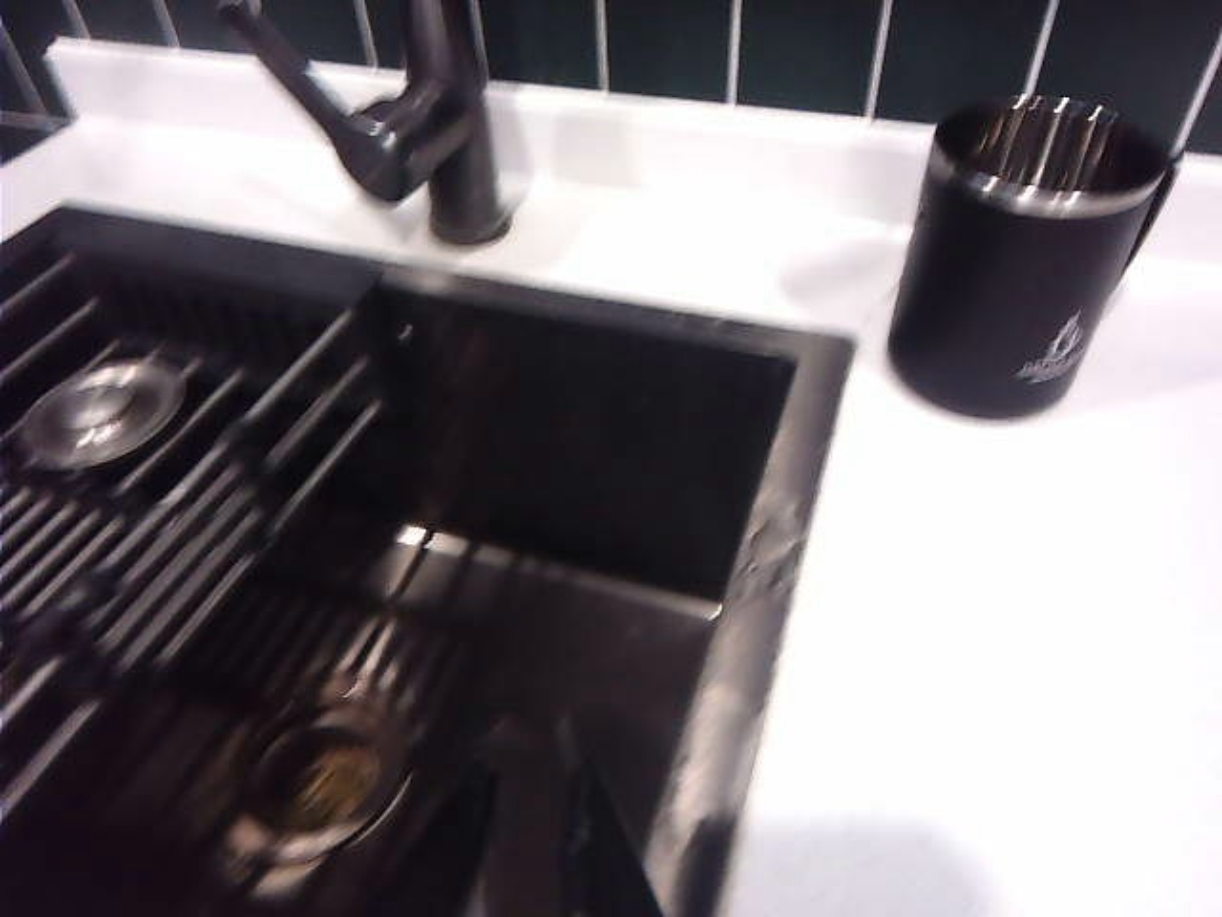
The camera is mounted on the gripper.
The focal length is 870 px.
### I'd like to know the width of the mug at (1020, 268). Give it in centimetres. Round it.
About 8 centimetres

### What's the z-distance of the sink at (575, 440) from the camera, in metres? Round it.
About 0.50 metres

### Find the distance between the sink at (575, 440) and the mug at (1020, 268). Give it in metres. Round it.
About 0.26 metres

